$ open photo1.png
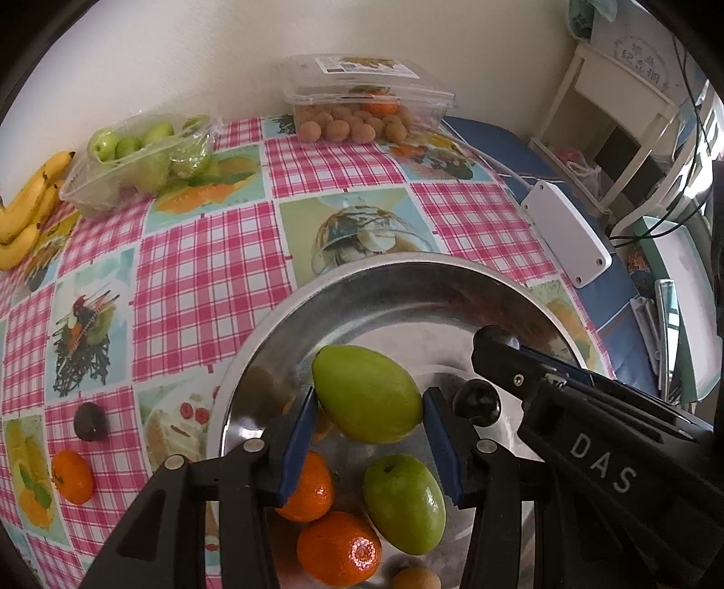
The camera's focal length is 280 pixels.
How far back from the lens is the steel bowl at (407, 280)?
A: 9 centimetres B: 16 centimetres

B

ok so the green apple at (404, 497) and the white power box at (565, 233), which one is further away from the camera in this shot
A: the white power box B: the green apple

A

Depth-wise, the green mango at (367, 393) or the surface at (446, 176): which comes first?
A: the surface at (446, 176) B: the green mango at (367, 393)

B

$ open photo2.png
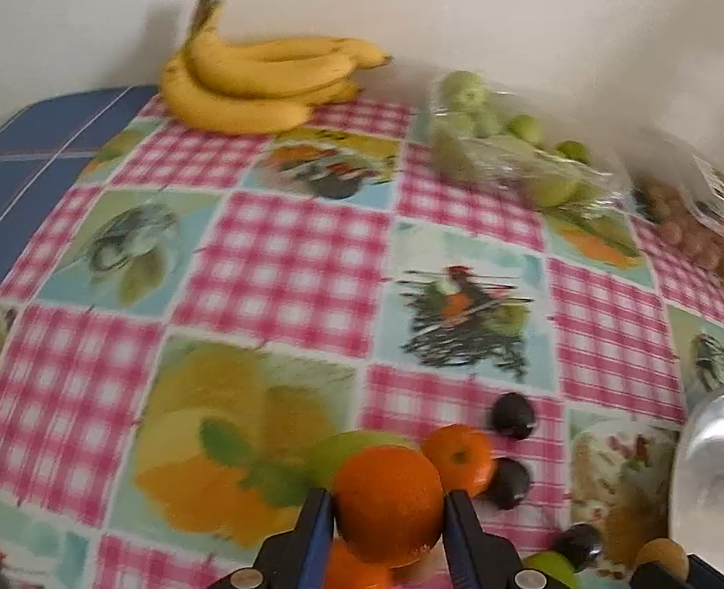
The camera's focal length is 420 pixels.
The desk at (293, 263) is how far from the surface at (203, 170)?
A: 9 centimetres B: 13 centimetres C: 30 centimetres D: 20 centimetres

B

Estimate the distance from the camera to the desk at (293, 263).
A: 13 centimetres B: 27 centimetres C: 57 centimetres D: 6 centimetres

B

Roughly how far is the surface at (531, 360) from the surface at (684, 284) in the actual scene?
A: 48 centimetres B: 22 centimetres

B

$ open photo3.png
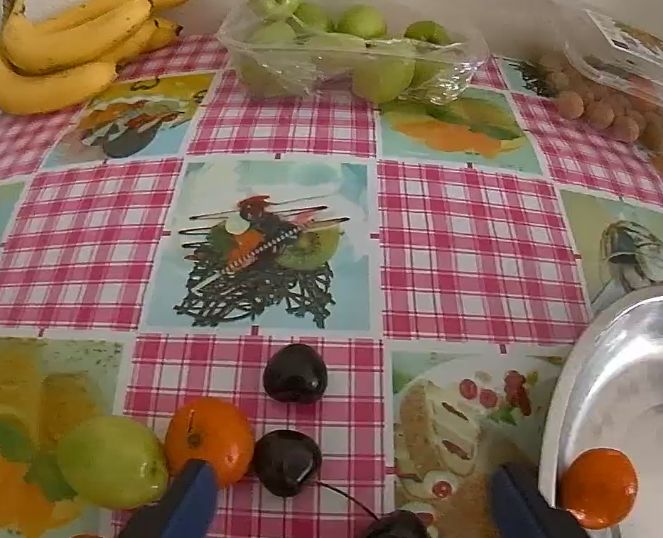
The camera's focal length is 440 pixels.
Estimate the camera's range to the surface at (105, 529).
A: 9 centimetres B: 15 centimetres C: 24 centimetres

B

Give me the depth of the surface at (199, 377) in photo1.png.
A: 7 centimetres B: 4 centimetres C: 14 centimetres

C

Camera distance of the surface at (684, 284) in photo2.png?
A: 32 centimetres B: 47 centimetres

A

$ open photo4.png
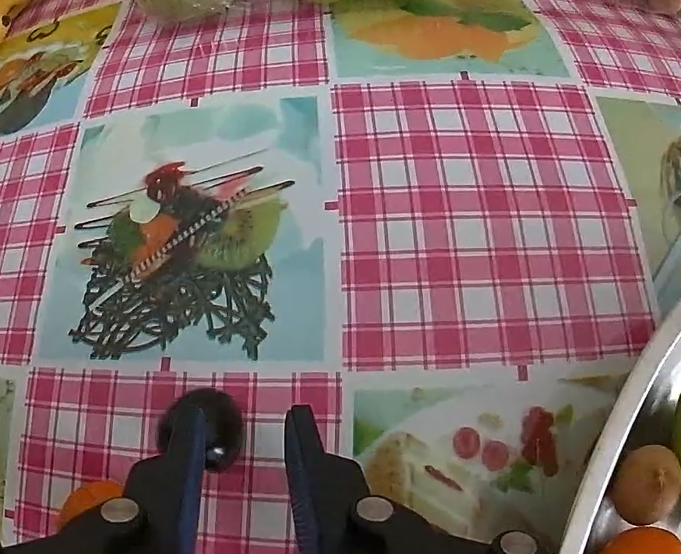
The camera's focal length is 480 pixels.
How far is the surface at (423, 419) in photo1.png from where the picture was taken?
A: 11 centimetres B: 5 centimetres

A

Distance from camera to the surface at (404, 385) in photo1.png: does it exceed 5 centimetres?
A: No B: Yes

B

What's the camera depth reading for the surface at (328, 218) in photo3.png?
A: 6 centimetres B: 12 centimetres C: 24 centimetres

C

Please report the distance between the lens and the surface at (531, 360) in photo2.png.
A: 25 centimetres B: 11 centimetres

A

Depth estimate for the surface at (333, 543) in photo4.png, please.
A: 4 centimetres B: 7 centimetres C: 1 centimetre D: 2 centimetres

B

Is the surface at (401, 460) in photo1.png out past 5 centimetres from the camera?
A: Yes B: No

A

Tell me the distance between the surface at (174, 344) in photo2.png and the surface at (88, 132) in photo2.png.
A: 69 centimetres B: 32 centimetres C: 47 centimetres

B

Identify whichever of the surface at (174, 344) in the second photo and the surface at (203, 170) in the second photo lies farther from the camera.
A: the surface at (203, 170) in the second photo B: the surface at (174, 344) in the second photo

A

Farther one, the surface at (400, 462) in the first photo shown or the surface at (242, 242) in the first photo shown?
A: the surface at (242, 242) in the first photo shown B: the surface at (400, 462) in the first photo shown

A

